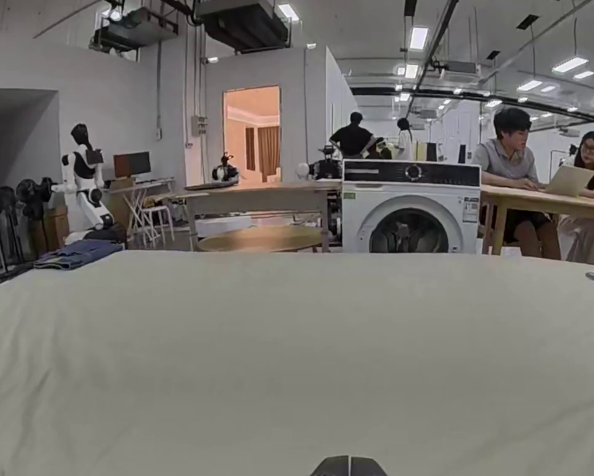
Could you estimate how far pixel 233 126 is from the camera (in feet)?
22.369

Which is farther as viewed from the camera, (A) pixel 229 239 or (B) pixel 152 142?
(B) pixel 152 142

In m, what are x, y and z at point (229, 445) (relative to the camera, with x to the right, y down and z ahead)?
(-0.070, 0.190, 0.285)

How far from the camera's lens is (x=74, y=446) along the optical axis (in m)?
0.275

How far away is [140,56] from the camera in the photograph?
19.071 ft

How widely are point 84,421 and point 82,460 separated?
68mm

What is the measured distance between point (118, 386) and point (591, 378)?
620mm

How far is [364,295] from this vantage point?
0.658 meters

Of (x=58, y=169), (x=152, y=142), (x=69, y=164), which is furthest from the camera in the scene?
(x=152, y=142)

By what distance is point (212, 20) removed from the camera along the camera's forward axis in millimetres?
4852

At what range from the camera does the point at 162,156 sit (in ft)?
20.062

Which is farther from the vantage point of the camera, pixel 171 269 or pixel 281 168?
pixel 281 168

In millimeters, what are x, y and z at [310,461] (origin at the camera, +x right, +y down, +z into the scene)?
(7, 192, 260)

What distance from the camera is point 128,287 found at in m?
0.783

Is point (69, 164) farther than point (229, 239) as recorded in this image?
Yes

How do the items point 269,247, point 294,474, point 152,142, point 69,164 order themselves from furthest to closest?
point 152,142, point 69,164, point 269,247, point 294,474

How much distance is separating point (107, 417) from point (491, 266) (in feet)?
2.922

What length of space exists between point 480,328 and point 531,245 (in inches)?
68.11

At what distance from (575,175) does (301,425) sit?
6.551 ft

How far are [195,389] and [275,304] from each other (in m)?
0.274

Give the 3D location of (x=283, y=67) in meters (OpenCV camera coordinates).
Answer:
(-0.336, -3.203, 6.154)

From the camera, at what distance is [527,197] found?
127.2 cm

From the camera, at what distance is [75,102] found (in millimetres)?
4462
